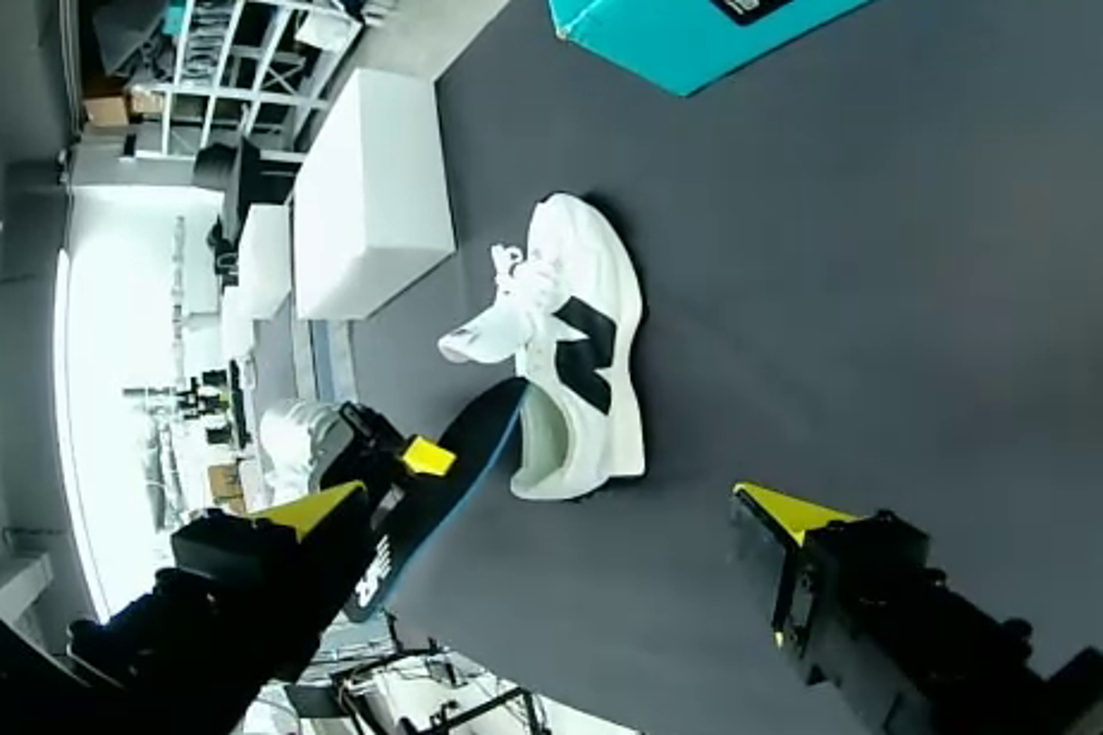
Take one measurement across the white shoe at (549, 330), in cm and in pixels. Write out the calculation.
Physical size ≈ 24.5 cm
Endpoints: (506, 246), (623, 475)
Apparent size = √((623 − 506)² + (475 − 246)²) = 257 px
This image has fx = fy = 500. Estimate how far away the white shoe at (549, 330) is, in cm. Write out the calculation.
Distance = focal length × physical size ÷ apparent size = 500 × 24.5 ÷ 257 = 47.7 cm
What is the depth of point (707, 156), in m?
0.41
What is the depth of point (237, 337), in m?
2.29
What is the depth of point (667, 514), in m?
0.44
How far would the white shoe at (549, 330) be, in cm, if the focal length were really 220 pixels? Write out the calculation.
Distance = focal length × physical size ÷ apparent size = 220 × 24.5 ÷ 257 = 21.0 cm
